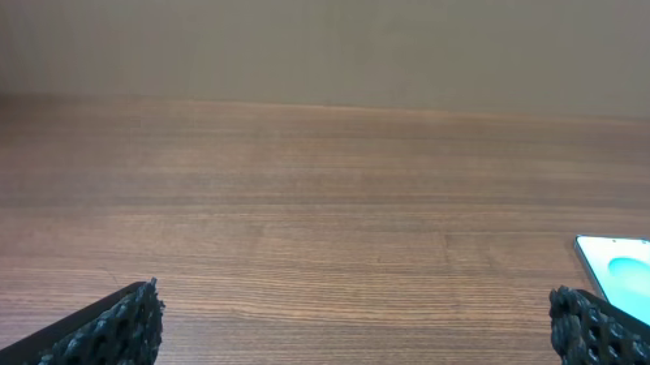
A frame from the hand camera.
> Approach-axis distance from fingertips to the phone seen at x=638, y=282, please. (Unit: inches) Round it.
~7 in.
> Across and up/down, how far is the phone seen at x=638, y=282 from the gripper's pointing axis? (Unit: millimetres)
Right 219 mm, down 164 mm.
